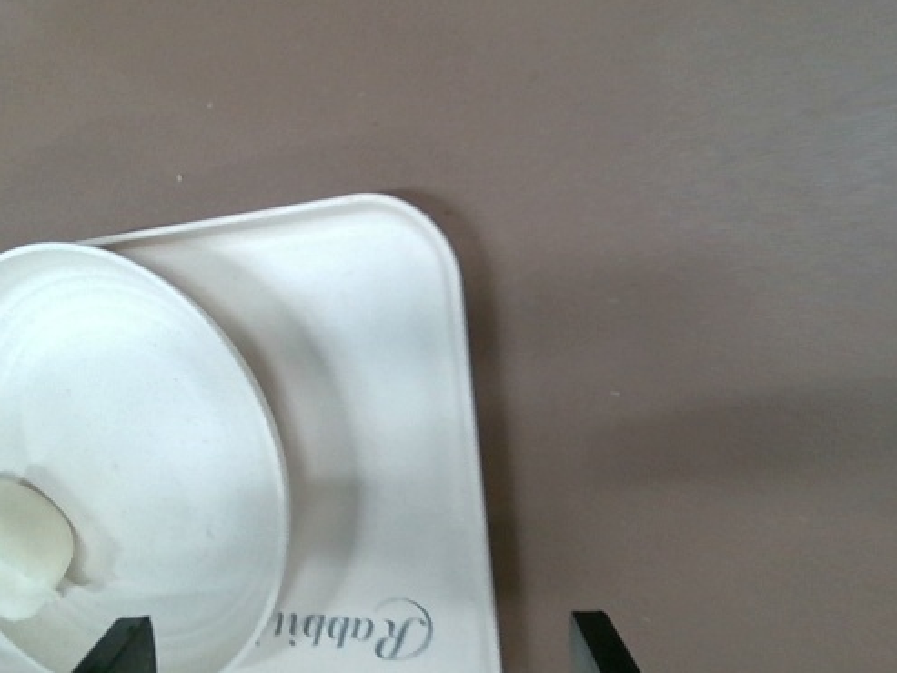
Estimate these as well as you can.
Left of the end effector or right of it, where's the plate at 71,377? Left
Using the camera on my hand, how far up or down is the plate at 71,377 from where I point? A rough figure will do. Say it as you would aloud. Up by four centimetres
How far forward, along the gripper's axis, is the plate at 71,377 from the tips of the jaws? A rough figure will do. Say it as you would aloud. Sixteen centimetres
